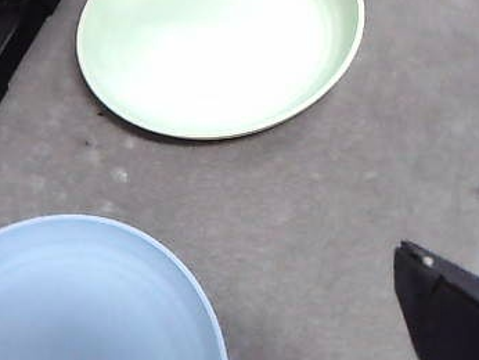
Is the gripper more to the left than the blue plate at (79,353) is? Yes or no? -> no
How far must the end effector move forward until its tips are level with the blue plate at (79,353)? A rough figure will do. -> 0.17 meters forward.
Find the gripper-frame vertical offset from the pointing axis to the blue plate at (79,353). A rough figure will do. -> 0.16 meters down.
